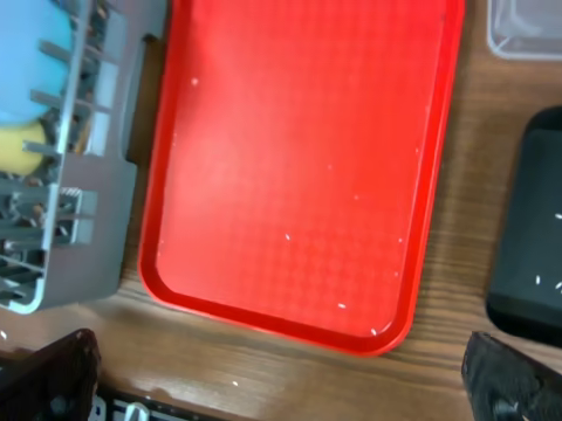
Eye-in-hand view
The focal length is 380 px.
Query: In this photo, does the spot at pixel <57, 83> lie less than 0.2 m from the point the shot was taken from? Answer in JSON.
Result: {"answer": false}
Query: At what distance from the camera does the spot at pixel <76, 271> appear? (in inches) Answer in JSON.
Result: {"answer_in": 15.9}
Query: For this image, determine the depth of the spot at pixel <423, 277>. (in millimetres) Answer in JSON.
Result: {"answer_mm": 359}
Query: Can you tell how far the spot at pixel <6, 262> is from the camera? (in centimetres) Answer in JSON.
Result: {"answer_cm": 48.2}
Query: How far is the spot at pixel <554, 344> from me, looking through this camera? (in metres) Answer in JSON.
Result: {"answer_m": 0.319}
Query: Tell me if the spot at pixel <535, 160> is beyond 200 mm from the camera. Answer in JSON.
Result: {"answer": true}
